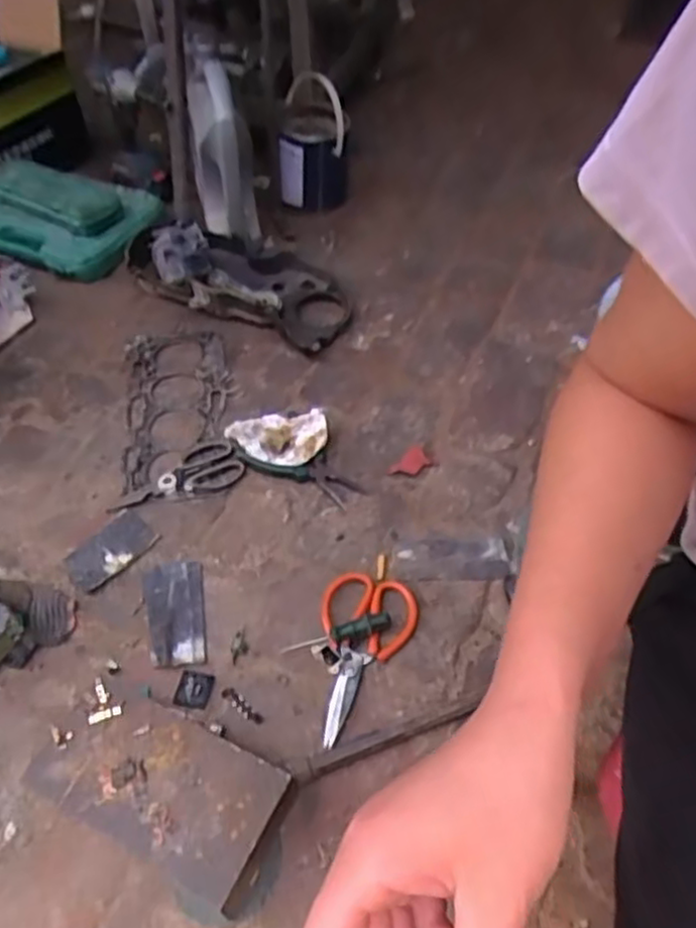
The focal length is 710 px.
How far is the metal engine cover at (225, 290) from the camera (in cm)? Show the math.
Edges: (133, 239), (348, 323)
Real size ≈ 38.5 cm
Apparent size = sqrt((348 - 133)^2 + (323 - 239)^2) = 231 px
Depth = focal length * real size / apparent size = 710 * 38.5 / 231 = 118.3 cm
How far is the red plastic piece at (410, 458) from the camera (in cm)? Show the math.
Edges: (388, 473), (425, 447)
Real size ≈ 6.2 cm
Apparent size = sqrt((425 - 388)^2 + (473 - 447)^2) = 45 px
Depth = focal length * real size / apparent size = 710 * 6.2 / 45 = 97.8 cm
